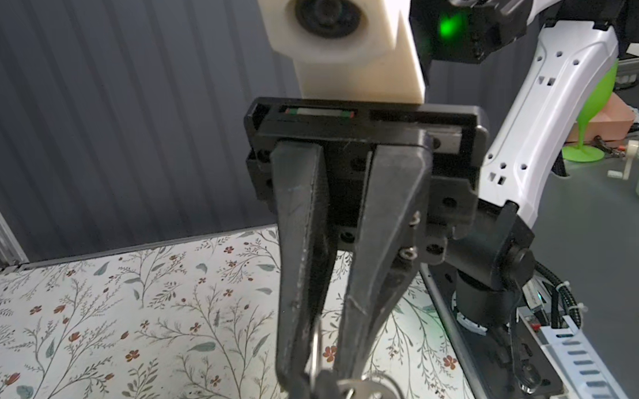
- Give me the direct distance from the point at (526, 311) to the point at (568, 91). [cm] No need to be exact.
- 24 cm
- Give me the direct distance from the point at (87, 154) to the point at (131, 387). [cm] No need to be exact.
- 39 cm
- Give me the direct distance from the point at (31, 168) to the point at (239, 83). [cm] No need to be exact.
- 40 cm
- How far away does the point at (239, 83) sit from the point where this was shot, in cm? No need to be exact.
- 62 cm
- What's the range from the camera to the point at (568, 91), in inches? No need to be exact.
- 15 in
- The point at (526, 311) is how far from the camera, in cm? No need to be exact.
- 47 cm
